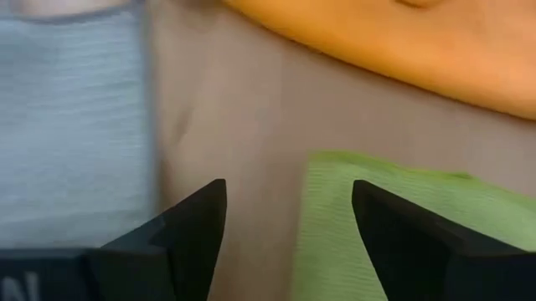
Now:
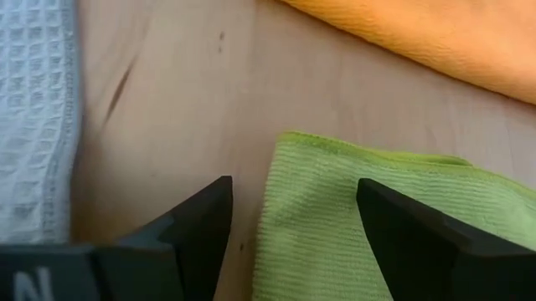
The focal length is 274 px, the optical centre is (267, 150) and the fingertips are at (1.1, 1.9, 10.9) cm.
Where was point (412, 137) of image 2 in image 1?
[428, 158]
